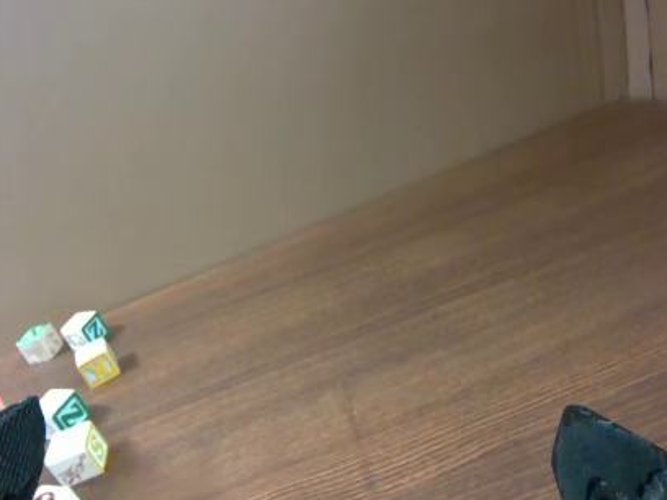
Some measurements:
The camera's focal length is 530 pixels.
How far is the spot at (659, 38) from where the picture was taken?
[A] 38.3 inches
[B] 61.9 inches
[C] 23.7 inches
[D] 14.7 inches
C

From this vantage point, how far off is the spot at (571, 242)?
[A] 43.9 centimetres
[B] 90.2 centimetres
A

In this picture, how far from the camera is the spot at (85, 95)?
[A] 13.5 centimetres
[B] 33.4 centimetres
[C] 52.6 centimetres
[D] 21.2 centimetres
C

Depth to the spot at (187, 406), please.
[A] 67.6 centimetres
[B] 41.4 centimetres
B

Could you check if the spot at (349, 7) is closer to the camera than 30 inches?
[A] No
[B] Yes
B

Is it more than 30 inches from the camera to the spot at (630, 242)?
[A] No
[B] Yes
A

